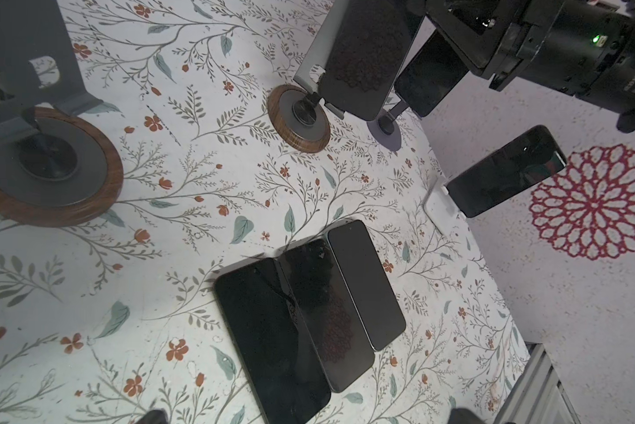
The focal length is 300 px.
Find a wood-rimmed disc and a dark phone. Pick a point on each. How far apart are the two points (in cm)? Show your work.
Wood-rimmed disc: pixel (65, 215), depth ≈ 22.1 cm
Dark phone: pixel (530, 158), depth ≈ 42.0 cm
Difference across the image ≈ 50.4 cm
Depth difference = 42.0 - 22.1 = 19.9 cm
Straight-line distance = √(difference across the image² + depth difference²) = √(50.4² + 19.9²) = 54.2 cm
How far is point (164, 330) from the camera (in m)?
0.238
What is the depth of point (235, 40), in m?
0.380
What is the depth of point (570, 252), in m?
0.516
